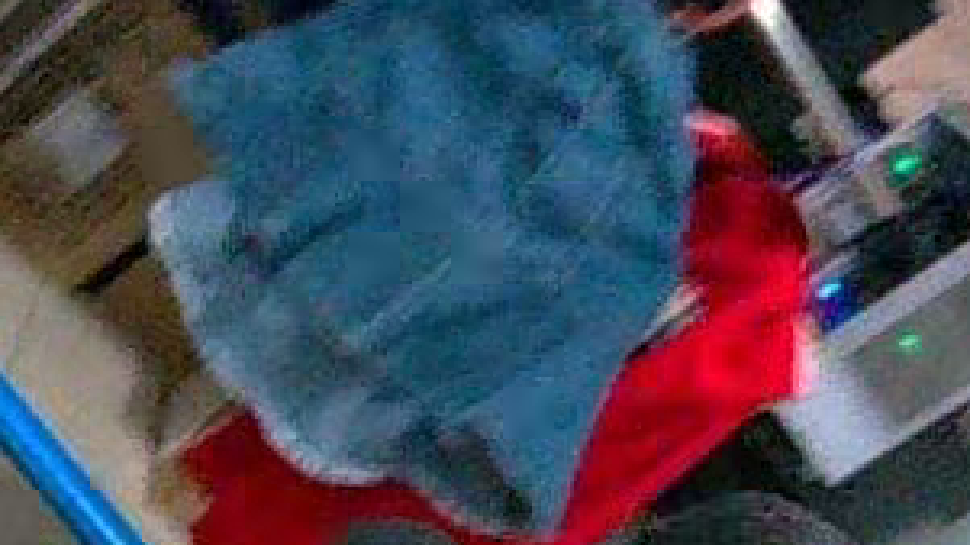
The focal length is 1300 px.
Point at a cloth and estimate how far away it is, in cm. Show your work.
Location: (426, 246)
Opposite edges: (219, 171), (672, 284)
Size in the image = √((672 - 219)² + (284 - 171)²) = 467 px
True size ≈ 34.1 cm
Distance = focal length × true size / size in the image = 1300 × 34.1 / 467 = 94.9 cm
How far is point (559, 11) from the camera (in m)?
0.933
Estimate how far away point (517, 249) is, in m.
0.883
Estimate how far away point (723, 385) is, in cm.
87.6
